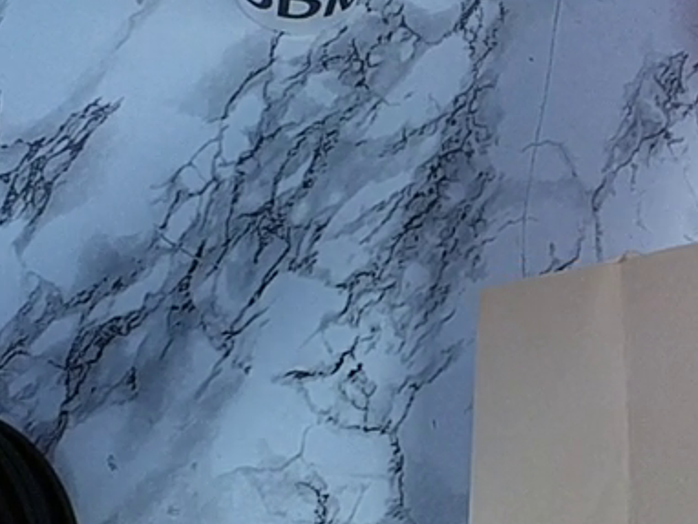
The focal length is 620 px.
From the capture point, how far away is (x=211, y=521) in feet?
0.690

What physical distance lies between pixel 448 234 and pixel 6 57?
8.47 inches

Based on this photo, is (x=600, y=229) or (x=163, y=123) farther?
(x=600, y=229)

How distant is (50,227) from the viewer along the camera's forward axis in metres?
0.228

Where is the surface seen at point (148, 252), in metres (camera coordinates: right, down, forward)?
(-0.078, -0.004, 0.233)

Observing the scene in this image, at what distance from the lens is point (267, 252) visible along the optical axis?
24.0 cm

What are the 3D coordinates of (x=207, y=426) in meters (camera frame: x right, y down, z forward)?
(-0.053, 0.060, 0.220)

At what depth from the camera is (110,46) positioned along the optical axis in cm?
25.2

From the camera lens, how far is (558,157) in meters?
0.274

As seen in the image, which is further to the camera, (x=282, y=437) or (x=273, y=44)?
(x=273, y=44)

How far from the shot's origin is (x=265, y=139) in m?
0.253

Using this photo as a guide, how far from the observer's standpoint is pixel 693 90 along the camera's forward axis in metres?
0.304

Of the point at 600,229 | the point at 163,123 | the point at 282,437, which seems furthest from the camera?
the point at 600,229

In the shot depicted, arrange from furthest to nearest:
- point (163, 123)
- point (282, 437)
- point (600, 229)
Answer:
1. point (600, 229)
2. point (163, 123)
3. point (282, 437)

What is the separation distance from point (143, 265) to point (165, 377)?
1.70 inches

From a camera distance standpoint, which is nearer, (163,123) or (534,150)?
(163,123)

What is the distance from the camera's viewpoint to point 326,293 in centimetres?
24.0

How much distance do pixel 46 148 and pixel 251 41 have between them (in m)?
0.101

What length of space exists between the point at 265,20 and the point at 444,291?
142mm

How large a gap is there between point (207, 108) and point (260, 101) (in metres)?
0.023

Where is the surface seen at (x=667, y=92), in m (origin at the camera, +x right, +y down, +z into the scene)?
(0.173, -0.096, 0.300)

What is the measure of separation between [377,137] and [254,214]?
2.46 inches

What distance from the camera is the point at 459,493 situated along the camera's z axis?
8.94 inches
